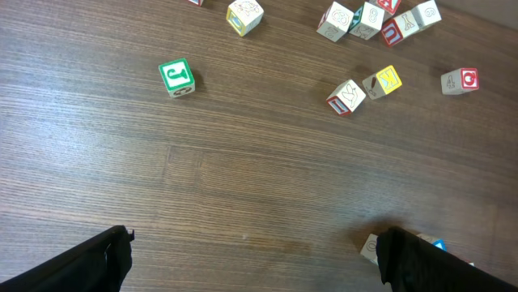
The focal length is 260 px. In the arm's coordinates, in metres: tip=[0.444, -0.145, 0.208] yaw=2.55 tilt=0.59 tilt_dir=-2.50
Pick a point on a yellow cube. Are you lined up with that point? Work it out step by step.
Yellow cube: pixel (387, 79)
Spot straight below the gripper: (217, 193)
Error right in the picture ~ 0.208 m
Error up in the picture ~ 0.143 m
Picture right, in the arm's axes = (cos(yaw), sin(yaw)) = (cos(2.55), sin(2.55)) = (-0.830, 0.558)
Picture up, in the arm's axes = (-sin(yaw), cos(yaw)) = (-0.558, -0.830)
Move = error right * picture right + error up * picture up = 0.208 * (-0.830, 0.558) + 0.143 * (-0.558, -0.830) = (-0.252, -0.003) m
Target = tip + move = (0.444, -0.145) + (-0.252, -0.003) = (0.192, -0.148) m
Length of the move = sqrt((-0.252)**2 + (-0.003)**2) = 0.252 m
Lined up (within 0.02 m)? 0.252 >= 0.02, so no
